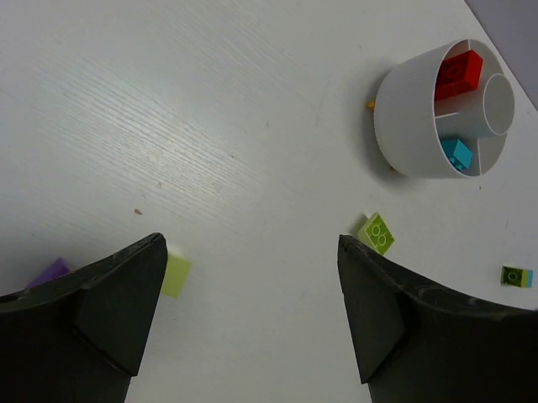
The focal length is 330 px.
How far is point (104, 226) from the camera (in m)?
0.271
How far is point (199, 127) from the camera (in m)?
0.305
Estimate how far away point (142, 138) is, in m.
0.281
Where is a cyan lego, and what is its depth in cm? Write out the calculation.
Location: (458, 153)
Endpoints: (444, 140), (469, 165)
Span in pixels = √((469 − 444)² + (165 − 140)²) = 35 px
Physical span ≈ 4.0 cm
Depth = focal length × physical span ÷ span in pixels = 330 × 4.0 ÷ 35 = 37.7 cm
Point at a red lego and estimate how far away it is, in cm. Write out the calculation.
Location: (458, 77)
Endpoints: (452, 57), (462, 93)
Span in pixels = √((462 − 452)² + (93 − 57)²) = 37 px
Physical span ≈ 3.7 cm
Depth = focal length × physical span ÷ span in pixels = 330 × 3.7 ÷ 37 = 33.0 cm
